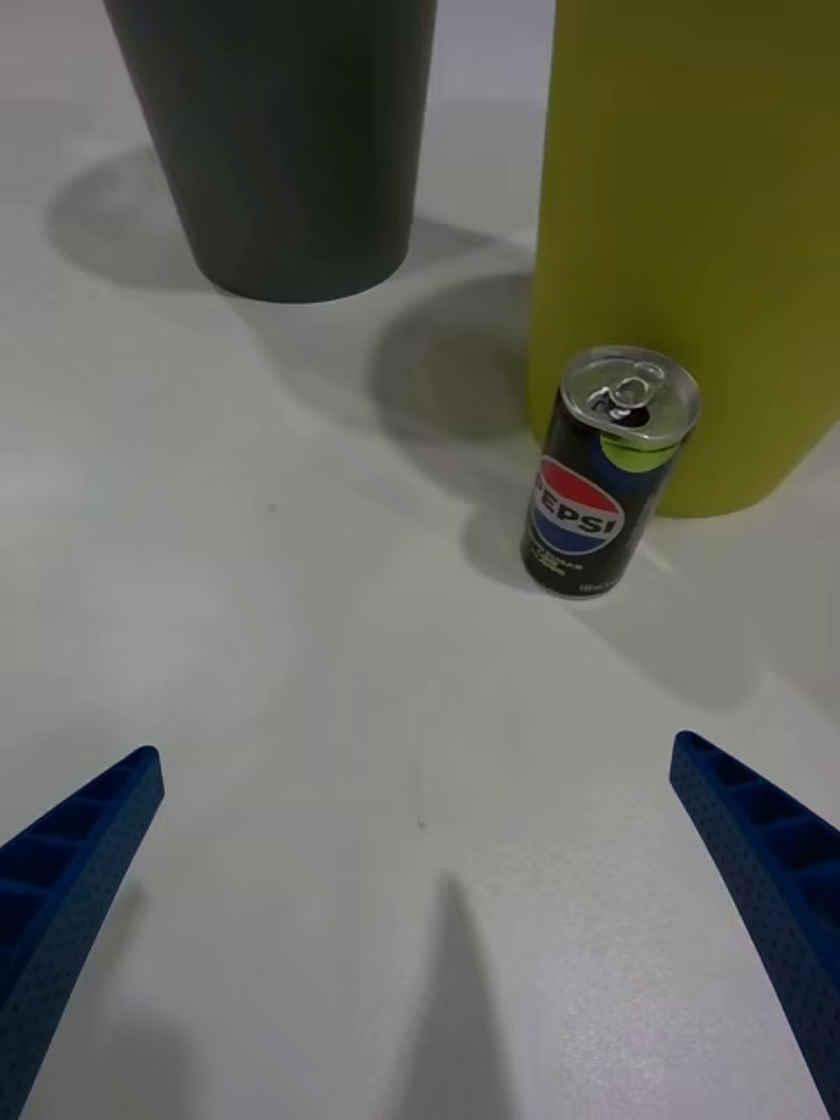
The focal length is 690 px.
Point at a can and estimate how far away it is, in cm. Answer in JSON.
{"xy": [606, 473], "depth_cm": 25.2}
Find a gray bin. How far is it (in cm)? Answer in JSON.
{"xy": [289, 140], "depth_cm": 36.3}
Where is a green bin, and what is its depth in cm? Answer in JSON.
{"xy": [700, 228], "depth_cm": 23.1}
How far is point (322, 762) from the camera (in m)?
0.266
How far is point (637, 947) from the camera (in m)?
0.231
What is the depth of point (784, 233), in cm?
22.0
